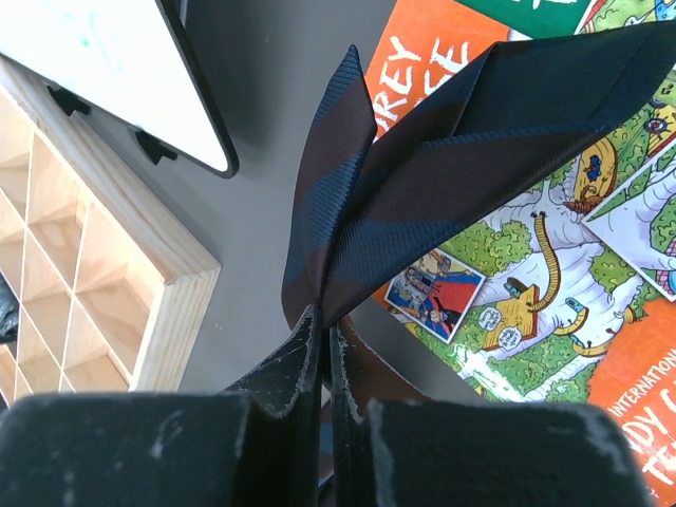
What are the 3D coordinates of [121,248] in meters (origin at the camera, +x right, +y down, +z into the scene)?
(-0.199, -0.008, 0.380)

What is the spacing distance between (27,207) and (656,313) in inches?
19.73

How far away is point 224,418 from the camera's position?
0.032 metres

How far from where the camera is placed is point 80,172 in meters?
0.333

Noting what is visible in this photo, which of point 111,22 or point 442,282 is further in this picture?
point 111,22

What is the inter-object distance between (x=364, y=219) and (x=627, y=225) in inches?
3.63

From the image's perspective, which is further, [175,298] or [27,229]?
[27,229]

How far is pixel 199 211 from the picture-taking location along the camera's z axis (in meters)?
0.322

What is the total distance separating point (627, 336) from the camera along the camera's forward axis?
14.6 centimetres

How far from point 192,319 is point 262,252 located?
0.313 ft

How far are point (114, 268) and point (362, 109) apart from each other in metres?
0.355

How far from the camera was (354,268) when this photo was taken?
0.385 feet

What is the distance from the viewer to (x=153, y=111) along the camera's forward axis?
0.257 metres

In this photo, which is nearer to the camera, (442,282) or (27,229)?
(442,282)

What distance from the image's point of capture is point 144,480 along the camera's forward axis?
3.0cm

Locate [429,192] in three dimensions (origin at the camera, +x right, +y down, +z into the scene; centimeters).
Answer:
(2.4, -1.7, 10.8)

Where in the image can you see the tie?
(421,158)

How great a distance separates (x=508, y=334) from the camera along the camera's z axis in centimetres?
17.2
